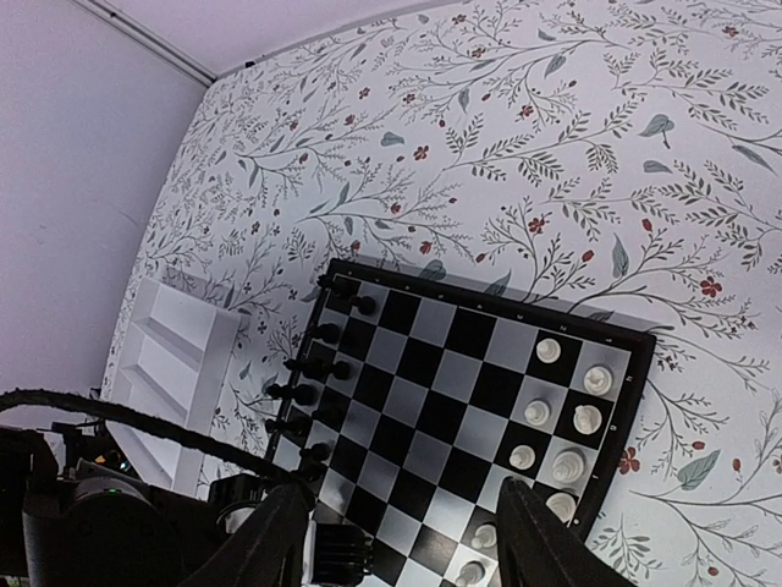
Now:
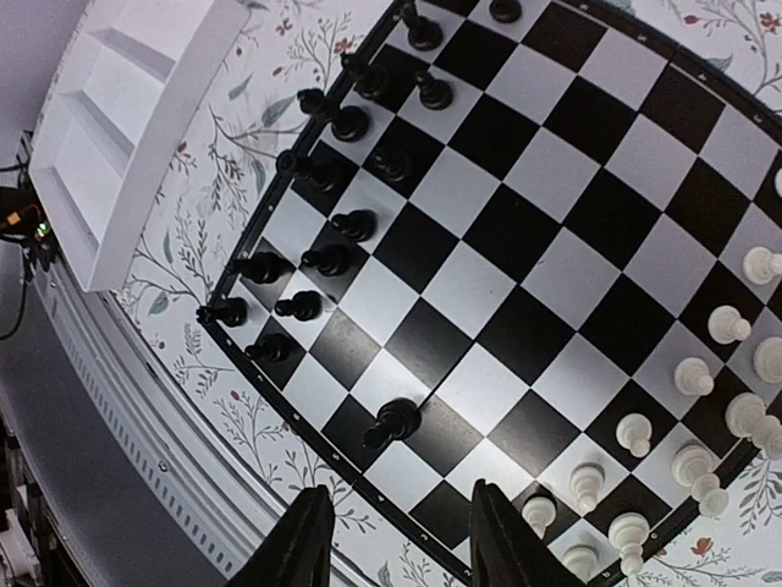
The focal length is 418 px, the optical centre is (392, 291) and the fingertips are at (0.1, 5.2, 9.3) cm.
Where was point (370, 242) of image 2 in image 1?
[326, 460]
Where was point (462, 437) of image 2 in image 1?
[396, 561]
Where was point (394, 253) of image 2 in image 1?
[338, 463]
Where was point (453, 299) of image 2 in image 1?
[372, 484]
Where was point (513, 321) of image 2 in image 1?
[404, 488]
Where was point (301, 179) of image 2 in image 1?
[284, 431]
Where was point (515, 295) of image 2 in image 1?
[401, 473]
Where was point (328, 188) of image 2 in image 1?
[299, 433]
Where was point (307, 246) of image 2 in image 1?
[297, 467]
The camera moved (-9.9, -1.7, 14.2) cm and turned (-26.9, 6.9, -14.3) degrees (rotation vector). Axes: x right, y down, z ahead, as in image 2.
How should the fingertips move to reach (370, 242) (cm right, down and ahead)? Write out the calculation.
Match in image 1: (326, 460)
Lens distortion: too large to triangulate
Depth ≈ 20.0 cm
Right of the camera = (x - centre x) * depth / focal length = (370 - 392) * 20.0 / 418 = -1.1 cm
Down from the camera = (y - centre y) * depth / focal length = (242 - 291) * 20.0 / 418 = -2.3 cm
Offset = (right, down, depth) - fingertips = (-1.1, -2.3, 20.0) - (0.1, 5.2, 9.3) = (-1.2, -7.5, 10.7) cm
Between the fingers? no
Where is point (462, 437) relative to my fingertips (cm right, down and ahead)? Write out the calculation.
Match in image 1: (396, 561)
Lens distortion: too large to triangulate
Depth ≈ 18.5 cm
Right of the camera ≈ 3.3 cm
Down from the camera ≈ 6.8 cm
Offset = (right, down, depth) - fingertips = (3.3, 6.8, 18.5) - (0.1, 5.2, 9.3) = (3.2, 1.6, 9.2) cm
Between the fingers? no
